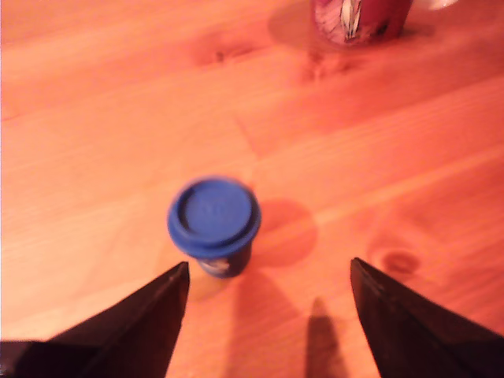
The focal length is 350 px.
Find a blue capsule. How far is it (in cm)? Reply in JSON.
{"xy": [215, 224], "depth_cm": 13.1}
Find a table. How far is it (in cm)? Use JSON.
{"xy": [94, 118], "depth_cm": 22.8}
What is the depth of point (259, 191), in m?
0.189
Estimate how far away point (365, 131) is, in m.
0.210
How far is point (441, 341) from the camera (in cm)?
7.4
